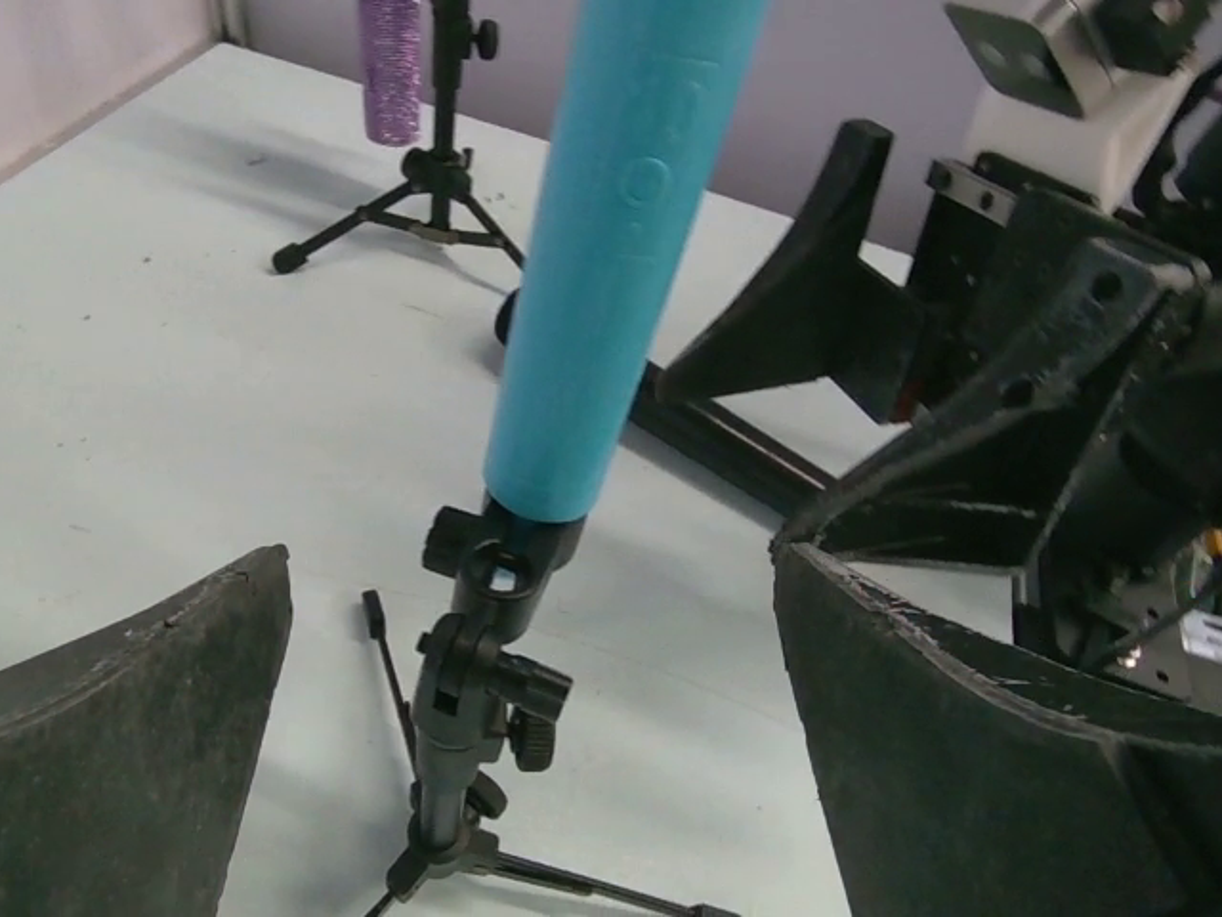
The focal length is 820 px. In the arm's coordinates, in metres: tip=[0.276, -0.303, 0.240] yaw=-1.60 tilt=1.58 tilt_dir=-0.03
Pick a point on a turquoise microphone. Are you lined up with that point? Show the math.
Turquoise microphone: pixel (623, 251)
Where the gripper would land, going straight down: (515, 680)
Gap right in the image ≈ 0.016 m
Gap up in the image ≈ 0.056 m
Image right, in the arm's axes = (cos(yaw), sin(yaw)) = (cos(-1.60), sin(-1.60)) = (-0.029, -1.000)
Image up, in the arm's axes = (-sin(yaw), cos(yaw)) = (1.000, -0.029)
Move = gap right · image right + gap up · image up = 0.016 · (-0.029, -1.000) + 0.056 · (1.000, -0.029) = (0.056, -0.018) m
Target = tip + move = (0.276, -0.303) + (0.056, -0.018) = (0.332, -0.321) m
Distance to move = √(0.056² + (-0.018)²) = 0.059 m
Lined up (within 0.02 m)? 0.059 ≥ 0.02, so no
